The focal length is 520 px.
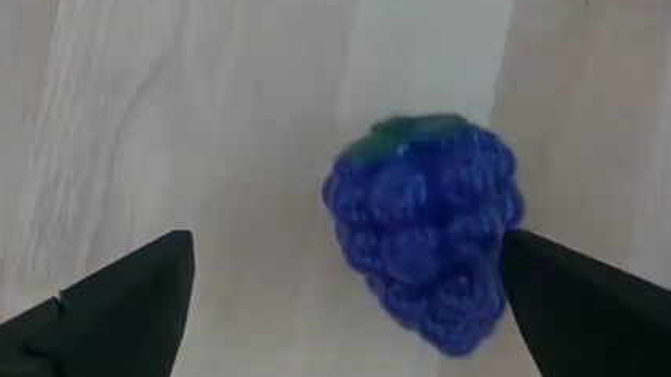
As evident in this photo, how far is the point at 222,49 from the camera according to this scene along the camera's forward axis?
0.514 feet

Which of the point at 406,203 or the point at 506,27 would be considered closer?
the point at 406,203

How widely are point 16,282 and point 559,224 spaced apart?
17.0 cm

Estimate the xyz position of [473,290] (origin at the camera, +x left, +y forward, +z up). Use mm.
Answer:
(-32, 121, -23)

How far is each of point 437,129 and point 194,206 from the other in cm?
8.0

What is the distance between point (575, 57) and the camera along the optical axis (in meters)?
0.157

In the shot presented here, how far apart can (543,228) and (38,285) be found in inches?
6.24

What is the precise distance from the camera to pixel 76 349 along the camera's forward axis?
6.2 centimetres

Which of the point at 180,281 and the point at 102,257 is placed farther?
the point at 102,257

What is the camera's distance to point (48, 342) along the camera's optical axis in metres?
0.060

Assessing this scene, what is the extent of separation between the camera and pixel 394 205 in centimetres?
11.4

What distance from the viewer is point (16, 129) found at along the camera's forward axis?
157mm

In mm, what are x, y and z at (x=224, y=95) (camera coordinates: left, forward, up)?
(35, 157, 29)

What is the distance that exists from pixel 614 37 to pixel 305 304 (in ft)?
0.407

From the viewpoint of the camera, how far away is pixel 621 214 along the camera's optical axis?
15.9 centimetres

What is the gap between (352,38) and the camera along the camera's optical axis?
0.157 metres

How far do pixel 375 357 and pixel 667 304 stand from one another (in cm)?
9.8

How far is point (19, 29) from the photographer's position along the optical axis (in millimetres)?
156

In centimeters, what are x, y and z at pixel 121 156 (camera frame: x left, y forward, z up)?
(6.8, 15.8, 1.0)

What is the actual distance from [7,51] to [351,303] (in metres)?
0.136

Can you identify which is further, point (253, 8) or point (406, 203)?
point (253, 8)
